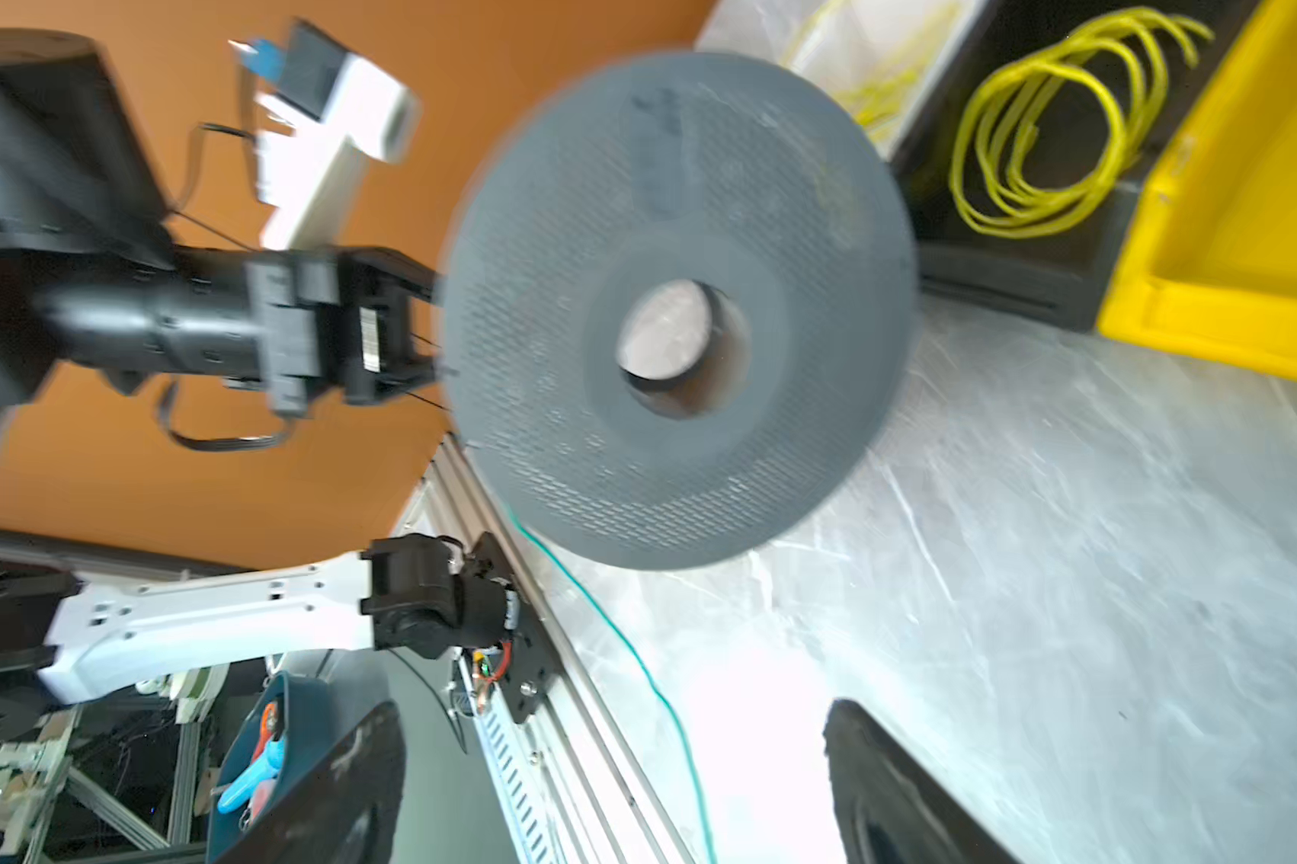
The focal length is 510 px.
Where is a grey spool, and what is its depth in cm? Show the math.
Location: (694, 167)
Edges: (487, 480), (865, 137)
Size in pixels = √((865 − 487)² + (480 − 137)²) = 510 px
True size ≈ 18.8 cm
Depth = focal length × true size / size in pixels = 510 × 18.8 / 510 = 18.8 cm
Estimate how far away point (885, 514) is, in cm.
31.7
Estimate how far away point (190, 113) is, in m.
0.487
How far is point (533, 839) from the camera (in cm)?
42.1
